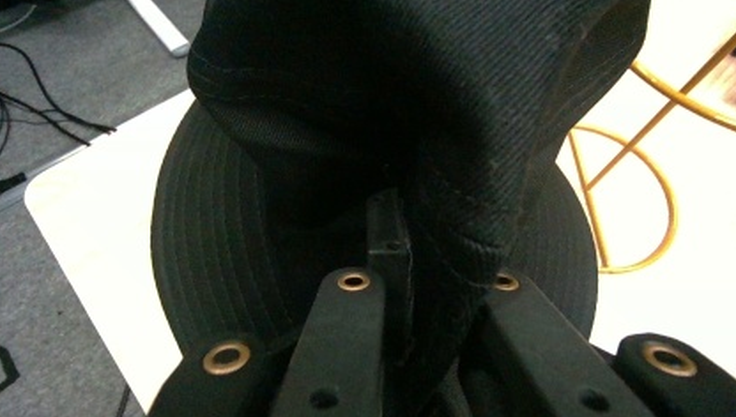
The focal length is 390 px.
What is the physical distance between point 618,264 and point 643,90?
0.711 feet

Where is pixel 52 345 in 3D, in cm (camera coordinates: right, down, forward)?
(-71.1, 30.9, 86.2)

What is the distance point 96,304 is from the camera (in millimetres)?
304

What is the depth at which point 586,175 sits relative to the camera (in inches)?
14.20

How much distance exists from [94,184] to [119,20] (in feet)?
4.600

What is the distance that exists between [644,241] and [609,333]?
9.4cm

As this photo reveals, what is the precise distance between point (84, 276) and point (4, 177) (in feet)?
3.602

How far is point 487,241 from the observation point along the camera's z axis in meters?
0.065

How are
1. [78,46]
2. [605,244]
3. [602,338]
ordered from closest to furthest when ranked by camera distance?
[602,338]
[605,244]
[78,46]

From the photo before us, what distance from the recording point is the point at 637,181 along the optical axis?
35.8 cm

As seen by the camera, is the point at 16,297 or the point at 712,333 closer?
the point at 712,333

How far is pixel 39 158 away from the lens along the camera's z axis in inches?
43.60

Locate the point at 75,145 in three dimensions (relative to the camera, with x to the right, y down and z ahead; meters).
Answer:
(-0.865, -0.186, 1.131)

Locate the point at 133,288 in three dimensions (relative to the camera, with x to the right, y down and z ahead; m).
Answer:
(-0.189, 0.065, 0.309)

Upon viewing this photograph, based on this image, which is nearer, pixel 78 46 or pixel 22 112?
pixel 22 112

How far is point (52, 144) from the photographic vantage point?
1.131m

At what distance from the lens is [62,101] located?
1212mm

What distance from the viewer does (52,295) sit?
35.99 inches

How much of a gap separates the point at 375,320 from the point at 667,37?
57.3 cm

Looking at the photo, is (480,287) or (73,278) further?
(73,278)

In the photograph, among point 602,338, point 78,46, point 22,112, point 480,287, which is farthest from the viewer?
point 78,46

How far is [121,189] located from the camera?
352 mm

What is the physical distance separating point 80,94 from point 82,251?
119.9 cm
